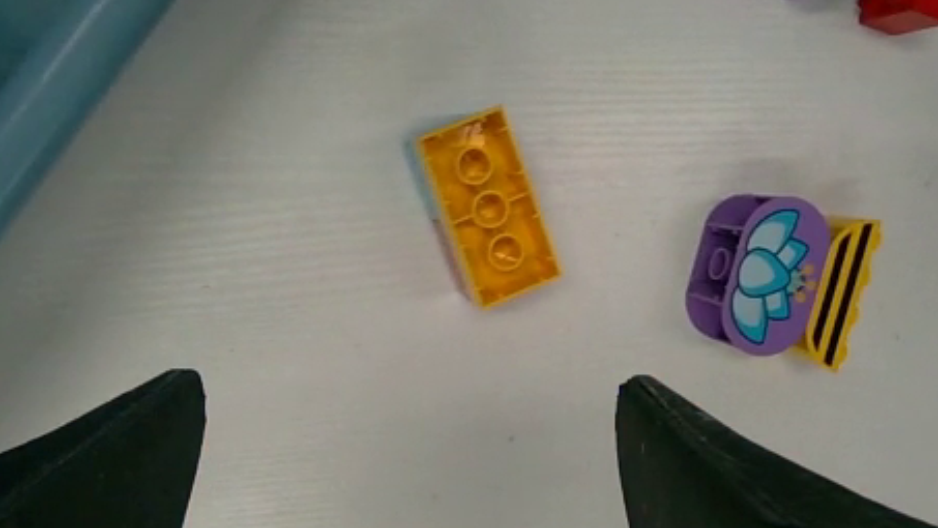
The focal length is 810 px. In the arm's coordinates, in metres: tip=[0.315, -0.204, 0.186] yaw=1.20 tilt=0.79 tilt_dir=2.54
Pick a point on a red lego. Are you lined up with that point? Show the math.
Red lego: pixel (918, 1)
Spot straight below the gripper: (324, 293)
Offset right in the picture: about 0.224 m
Offset up in the picture: about 0.112 m
Picture right, in the arm's axes = (cos(yaw), sin(yaw)) = (cos(1.20), sin(1.20)) = (0.362, 0.932)
Picture up, in the arm's axes = (-sin(yaw), cos(yaw)) = (-0.932, 0.362)
Move = offset right * picture right + offset up * picture up = 0.224 * (0.362, 0.932) + 0.112 * (-0.932, 0.362) = (-0.023, 0.249) m
New position = tip + move = (0.315, -0.204) + (-0.023, 0.249) = (0.292, 0.045) m
Distance to move = sqrt((-0.023)^2 + 0.249^2) = 0.250 m
Lined up (within 0.02 m)? 0.250 >= 0.02, so no
